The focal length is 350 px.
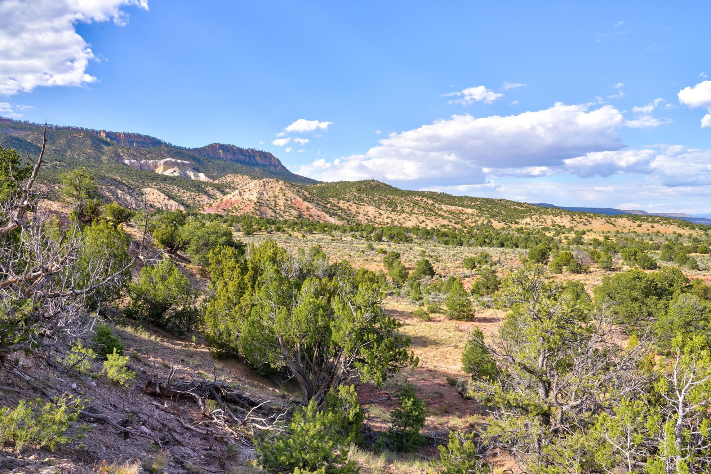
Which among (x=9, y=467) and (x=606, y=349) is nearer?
(x=9, y=467)

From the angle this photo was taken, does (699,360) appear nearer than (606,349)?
Yes

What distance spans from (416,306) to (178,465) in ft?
82.1

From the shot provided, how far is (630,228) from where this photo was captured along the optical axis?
7332cm

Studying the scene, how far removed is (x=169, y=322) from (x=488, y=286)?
2566cm

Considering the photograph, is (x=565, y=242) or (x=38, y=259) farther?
(x=565, y=242)

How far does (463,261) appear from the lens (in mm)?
40065

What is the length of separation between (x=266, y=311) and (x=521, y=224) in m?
79.1

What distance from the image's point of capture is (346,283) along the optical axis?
37.2 feet

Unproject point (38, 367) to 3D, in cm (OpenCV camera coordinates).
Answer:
(-576, 238, 635)

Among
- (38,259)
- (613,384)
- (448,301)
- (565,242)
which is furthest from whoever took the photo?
(565,242)

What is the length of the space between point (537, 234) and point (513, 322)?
59.9 m

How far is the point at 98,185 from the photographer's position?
38.0m

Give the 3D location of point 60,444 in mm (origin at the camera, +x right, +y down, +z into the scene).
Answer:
(-4018, 2822, 4770)

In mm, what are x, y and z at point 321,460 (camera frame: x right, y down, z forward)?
(-612, 4018, 6301)

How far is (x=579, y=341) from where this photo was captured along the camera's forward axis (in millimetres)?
7865

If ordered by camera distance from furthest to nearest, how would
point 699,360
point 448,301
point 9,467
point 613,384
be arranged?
point 448,301
point 613,384
point 699,360
point 9,467

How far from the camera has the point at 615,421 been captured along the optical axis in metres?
5.70

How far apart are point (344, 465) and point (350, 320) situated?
3.84m

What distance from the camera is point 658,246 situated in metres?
50.8

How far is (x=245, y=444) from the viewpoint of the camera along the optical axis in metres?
7.97

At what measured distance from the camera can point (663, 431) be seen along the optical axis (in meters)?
5.00

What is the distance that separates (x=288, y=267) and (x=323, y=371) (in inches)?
293
